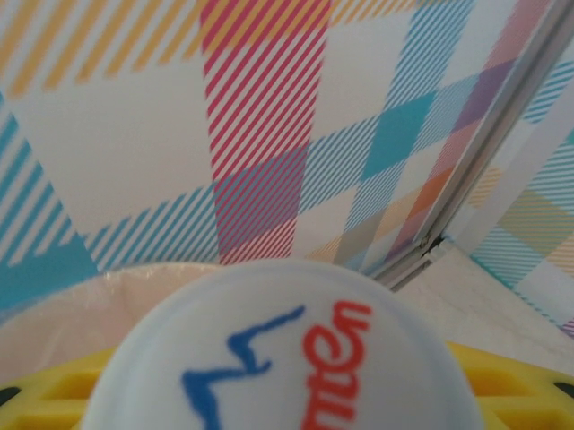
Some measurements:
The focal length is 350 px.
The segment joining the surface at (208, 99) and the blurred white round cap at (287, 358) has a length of 6.6 inches.
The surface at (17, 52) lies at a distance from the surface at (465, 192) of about 24.9 inches.
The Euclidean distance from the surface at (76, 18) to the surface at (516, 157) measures 23.1 inches.
